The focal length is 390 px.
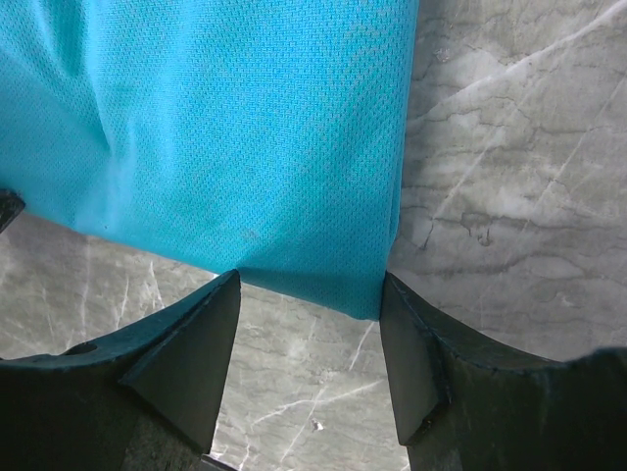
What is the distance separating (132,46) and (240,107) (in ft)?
0.155

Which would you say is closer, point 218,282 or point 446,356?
point 446,356

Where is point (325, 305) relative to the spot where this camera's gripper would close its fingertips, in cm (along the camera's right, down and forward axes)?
(0.7, 0.9, -0.4)

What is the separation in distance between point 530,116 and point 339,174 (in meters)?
0.058

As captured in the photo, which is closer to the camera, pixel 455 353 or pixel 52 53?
pixel 455 353

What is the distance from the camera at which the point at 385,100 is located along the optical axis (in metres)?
0.112

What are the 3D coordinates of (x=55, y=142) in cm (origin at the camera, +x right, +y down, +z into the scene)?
(-12.6, -4.3, 18.0)

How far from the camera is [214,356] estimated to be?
0.115 meters

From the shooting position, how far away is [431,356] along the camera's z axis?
0.250 ft

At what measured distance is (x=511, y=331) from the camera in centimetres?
13.7

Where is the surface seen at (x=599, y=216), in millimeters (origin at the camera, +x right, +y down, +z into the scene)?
(82, -5, 113)

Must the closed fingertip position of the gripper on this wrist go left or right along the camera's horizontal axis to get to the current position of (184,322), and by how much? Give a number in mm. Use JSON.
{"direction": "left", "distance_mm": 28}

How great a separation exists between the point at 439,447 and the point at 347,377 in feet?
0.355

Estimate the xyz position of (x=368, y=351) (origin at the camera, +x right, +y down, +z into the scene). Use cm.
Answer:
(2.1, 5.1, 16.8)

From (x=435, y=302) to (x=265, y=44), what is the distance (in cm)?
10.7

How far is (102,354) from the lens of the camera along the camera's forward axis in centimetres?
7.0

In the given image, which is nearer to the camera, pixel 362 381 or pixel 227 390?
pixel 362 381

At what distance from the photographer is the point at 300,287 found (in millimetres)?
146

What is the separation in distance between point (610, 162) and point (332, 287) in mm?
93

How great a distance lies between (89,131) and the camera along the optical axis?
169mm

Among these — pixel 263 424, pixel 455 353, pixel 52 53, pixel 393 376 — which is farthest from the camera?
pixel 263 424

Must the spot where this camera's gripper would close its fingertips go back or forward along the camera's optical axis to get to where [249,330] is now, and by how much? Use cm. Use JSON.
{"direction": "forward", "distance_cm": 4.4}

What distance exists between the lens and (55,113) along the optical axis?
171 millimetres

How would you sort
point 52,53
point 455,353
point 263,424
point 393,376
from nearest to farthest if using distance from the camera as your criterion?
point 455,353 → point 393,376 → point 52,53 → point 263,424

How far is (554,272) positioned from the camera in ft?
0.406

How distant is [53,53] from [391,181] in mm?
143

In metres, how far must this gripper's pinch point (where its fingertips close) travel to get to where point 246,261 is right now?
0.025
